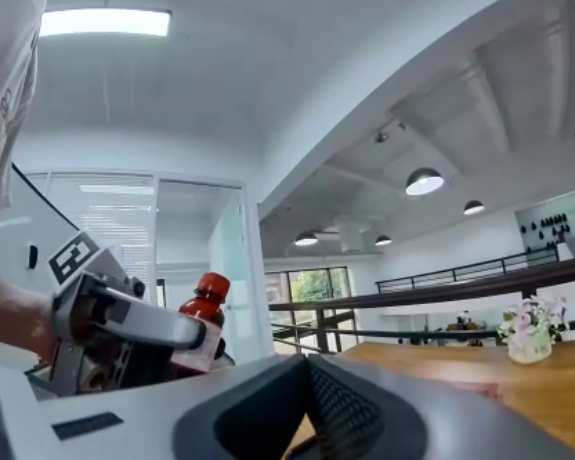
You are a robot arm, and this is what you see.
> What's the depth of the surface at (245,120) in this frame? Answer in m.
2.815 m
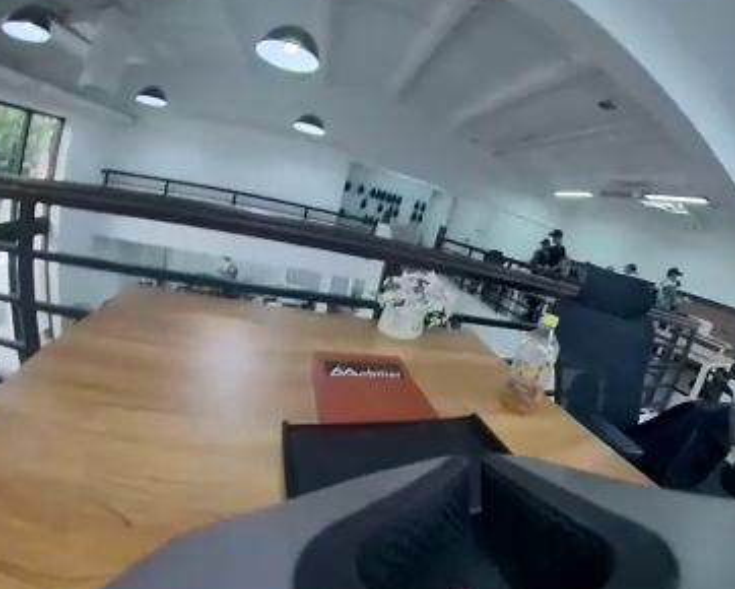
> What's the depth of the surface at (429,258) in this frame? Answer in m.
1.074 m
